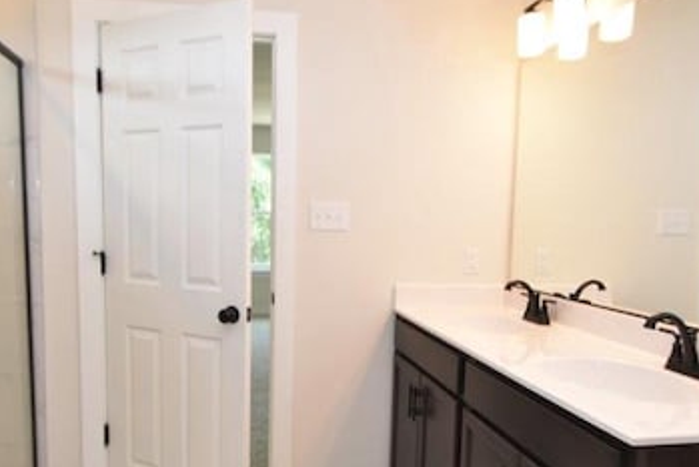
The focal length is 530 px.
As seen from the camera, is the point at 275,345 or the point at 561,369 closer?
the point at 561,369

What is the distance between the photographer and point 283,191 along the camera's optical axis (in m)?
2.31

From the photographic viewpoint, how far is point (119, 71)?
2154 mm

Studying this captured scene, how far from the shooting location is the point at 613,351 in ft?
5.78

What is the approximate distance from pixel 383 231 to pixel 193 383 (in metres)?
1.04

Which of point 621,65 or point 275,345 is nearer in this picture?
point 621,65

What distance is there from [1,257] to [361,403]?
1.66m

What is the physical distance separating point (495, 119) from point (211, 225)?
54.7 inches

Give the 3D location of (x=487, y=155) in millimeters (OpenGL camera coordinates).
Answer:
(638, 357, -2507)

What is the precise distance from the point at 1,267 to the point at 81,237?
33 centimetres

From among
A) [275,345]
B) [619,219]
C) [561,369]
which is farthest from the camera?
[275,345]

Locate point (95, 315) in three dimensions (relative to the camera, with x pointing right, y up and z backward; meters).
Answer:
(-1.08, -0.35, -2.20)

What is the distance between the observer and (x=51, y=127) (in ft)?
7.10

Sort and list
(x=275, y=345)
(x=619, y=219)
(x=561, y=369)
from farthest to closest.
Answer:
(x=275, y=345) → (x=619, y=219) → (x=561, y=369)

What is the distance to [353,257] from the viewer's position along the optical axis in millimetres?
2399

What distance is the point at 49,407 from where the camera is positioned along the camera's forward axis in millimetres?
2204

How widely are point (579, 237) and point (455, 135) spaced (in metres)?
0.72

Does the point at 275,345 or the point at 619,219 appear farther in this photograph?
the point at 275,345

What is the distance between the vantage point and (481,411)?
1614mm

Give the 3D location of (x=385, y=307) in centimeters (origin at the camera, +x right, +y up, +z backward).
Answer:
(16, -35, -244)

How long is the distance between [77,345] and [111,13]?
1385 mm

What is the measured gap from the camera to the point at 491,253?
8.28 ft

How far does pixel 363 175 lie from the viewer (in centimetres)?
240
